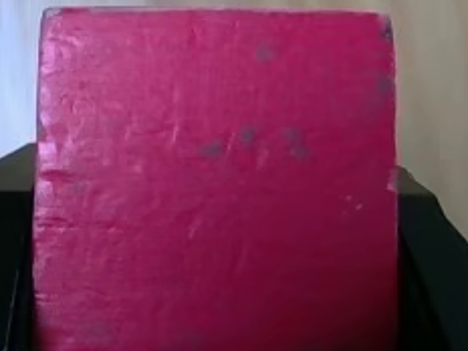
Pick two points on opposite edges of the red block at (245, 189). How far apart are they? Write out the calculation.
Physical size ~ 4.0 cm
Endpoints: (33, 189), (396, 189)
Apparent size = 396 - 33 = 363 px
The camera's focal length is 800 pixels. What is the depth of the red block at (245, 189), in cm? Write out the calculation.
Depth = focal length * physical size / apparent size = 800 * 4.0 / 363 = 8.8 cm
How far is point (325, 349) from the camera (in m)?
0.087
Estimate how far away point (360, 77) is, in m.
0.090
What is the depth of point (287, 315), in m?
0.087
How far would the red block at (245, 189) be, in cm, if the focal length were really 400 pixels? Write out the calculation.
Depth = focal length * physical size / apparent size = 400 * 4.0 / 363 = 4.4 cm
